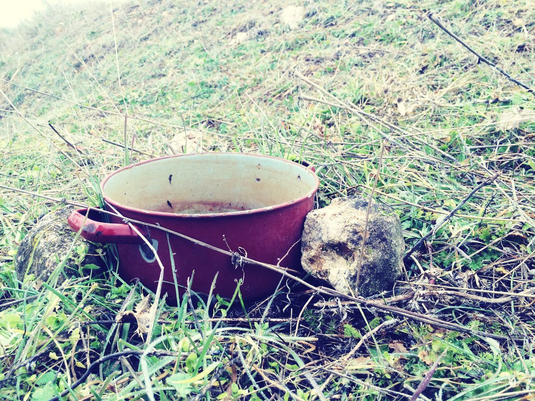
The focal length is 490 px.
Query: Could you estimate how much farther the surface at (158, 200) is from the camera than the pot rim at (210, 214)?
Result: 0.194 m
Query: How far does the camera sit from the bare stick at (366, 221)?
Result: 0.493 m
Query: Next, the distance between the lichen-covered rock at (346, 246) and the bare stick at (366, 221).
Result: 0.066 m
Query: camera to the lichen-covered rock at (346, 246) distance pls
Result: 0.550 m
